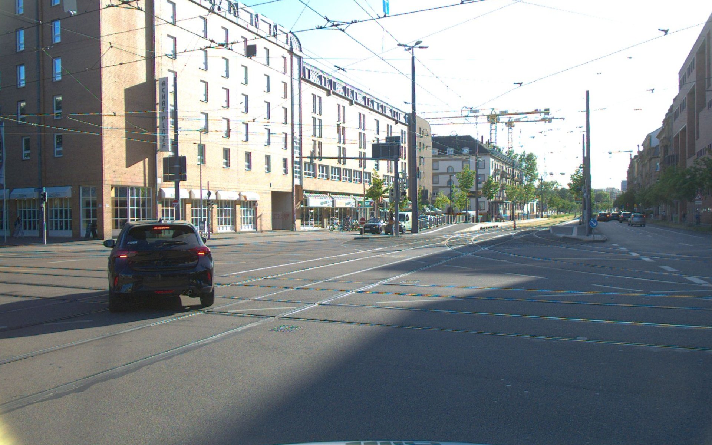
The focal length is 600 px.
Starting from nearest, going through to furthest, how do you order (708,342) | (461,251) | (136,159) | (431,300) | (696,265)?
(708,342) < (431,300) < (696,265) < (461,251) < (136,159)

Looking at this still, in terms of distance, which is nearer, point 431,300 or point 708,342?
point 708,342

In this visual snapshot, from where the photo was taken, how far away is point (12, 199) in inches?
1926

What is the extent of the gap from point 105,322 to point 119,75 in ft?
135

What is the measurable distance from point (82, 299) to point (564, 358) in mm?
7929

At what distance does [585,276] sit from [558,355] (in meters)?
7.77

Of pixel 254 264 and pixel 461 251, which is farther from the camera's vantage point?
pixel 461 251

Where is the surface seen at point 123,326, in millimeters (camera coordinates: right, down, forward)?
(-3117, 1340, 7821)

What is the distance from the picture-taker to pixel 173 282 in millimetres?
9347

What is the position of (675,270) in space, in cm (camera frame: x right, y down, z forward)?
(776, 123, 1482)

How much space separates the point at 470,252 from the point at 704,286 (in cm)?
1032

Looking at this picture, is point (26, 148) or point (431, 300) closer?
point (431, 300)

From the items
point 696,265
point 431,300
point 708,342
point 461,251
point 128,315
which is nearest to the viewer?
point 708,342

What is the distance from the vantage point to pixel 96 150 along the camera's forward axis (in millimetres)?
43848

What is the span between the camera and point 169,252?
9476 mm

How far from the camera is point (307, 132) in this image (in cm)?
7349

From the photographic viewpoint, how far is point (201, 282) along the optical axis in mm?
9548

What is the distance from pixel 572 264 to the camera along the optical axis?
650 inches

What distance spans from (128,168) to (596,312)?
4298 cm

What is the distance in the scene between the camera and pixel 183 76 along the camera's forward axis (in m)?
51.6

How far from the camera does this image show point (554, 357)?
19.9ft

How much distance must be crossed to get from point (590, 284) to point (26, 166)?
48.0 m

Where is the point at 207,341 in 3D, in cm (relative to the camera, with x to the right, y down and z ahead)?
(-180, 136, 697)
